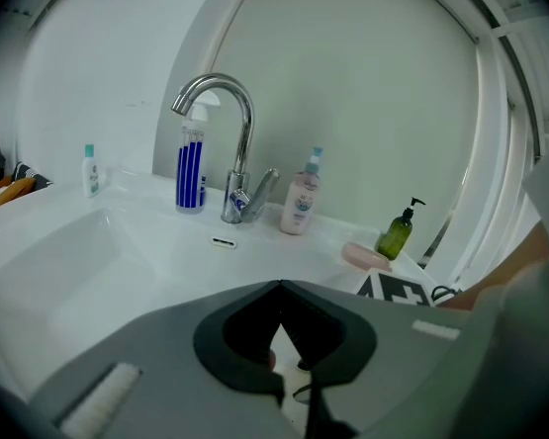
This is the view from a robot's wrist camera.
Give me the direct distance from pixel <302, 184> to the blue-striped bottle at <192, 168>.
A) 21.2 cm
B) 36.9 cm
C) 111.8 cm
D) 64.2 cm
A) 21.2 cm

depth of pixel <306, 204>
A) 29.9 cm
B) 17.7 cm
A) 29.9 cm

20 cm — is pixel <378, 238> closer than that to the camera?
A) Yes
B) No
B) No

Which is further off, pixel <351, 131> or pixel <217, 247>?
A) pixel <351, 131>
B) pixel <217, 247>
A) pixel <351, 131>

Give the range difference of pixel <292, 133> relative to the blue-striped bottle at <192, 168>.
A) 8.9 cm
B) 19.2 cm
B) 19.2 cm

whether pixel <302, 184> is farther from the viewer than pixel <281, 199>
A) Yes
B) No
B) No

how far apart pixel <292, 133> and pixel <306, 204>
A) 28.9 cm
B) 45.8 cm
C) 18.3 cm
A) 28.9 cm

